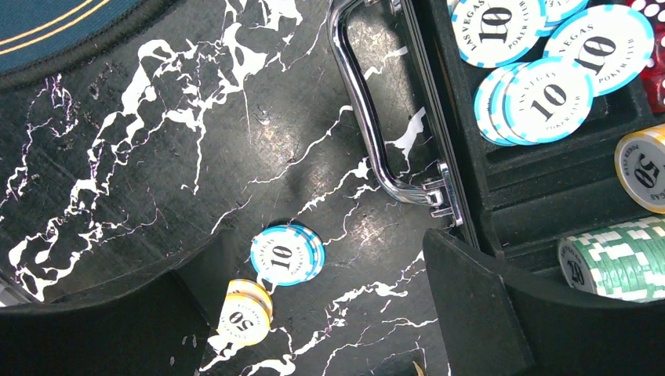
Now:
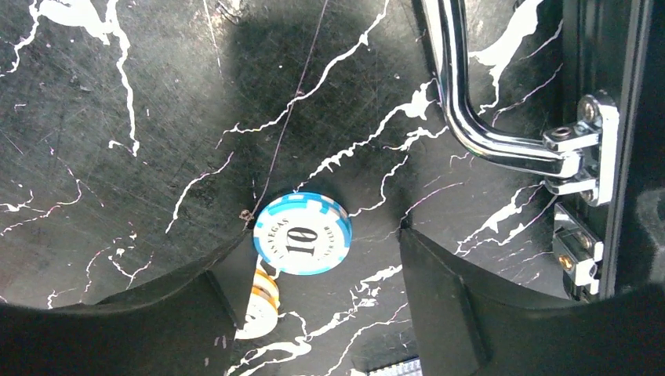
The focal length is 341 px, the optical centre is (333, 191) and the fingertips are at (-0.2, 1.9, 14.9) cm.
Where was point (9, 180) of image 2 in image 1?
[118, 206]
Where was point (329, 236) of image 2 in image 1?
[300, 254]
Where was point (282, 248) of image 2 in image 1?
[268, 262]
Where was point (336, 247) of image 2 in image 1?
[304, 263]
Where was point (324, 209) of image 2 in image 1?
[296, 234]
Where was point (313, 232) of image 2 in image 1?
[289, 250]
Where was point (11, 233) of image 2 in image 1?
[106, 244]
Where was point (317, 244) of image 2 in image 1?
[292, 260]
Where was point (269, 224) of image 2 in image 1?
[261, 242]
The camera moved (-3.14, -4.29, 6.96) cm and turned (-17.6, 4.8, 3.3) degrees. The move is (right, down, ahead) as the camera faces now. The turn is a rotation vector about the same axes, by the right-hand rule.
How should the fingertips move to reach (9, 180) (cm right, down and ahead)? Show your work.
In image 1: (118, 206)
Lens distortion: small
Corrected for the turn = (118, 206) rotated by (17.6, -4.8, -3.3) degrees = (67, 111)
Disparity in y = 111 - 180 = -69 px
Pixels from centre = 111 - 191 = -80 px
Depth = (focal length * move down - pixels from centre * move ahead) / disparity = (341 * (-4.29) - (-80) * 6.96) / (-69) = (-1462.89 - (-556.8)) / (-69) = -906.09 / (-69) = 13.1 cm
Right of the camera: about -12.6 cm
Down from the camera: about -0.4 cm
Offset = (right, down, depth) - fingertips = (-12.6, -0.4, 13.1) - (-0.2, 1.9, 14.9) = (-12.4, -2.3, -1.8) cm
Between the fingers? no
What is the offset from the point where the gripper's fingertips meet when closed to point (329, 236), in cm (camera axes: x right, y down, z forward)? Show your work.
In image 1: (300, 254)
Lens distortion: small
Corrected for the turn = (300, 254) rotated by (17.6, -4.8, -3.3) degrees = (272, 151)
Disparity in y = 151 - 236 = -85 px
Pixels from centre = 151 - 191 = -40 px
Depth = (focal length * move down - pixels from centre * move ahead) / disparity = (341 * (-4.29) - (-40) * 6.96) / (-85) = (-1462.89 - (-278.4)) / (-85) = -1184.49 / (-85) = 13.9 cm
Right of the camera = (x - centre x) * depth / focal length = (329 - 333) * 13.9 / 341 = -0.2 cm
Down from the camera = (y - centre y) * depth / focal length = (236 - 191) * 13.9 / 341 = 1.8 cm
Offset = (right, down, depth) - fingertips = (-0.2, 1.8, 13.9) - (-0.2, 1.9, 14.9) = (0.0, -0.1, -1.0) cm
Between the fingers? yes
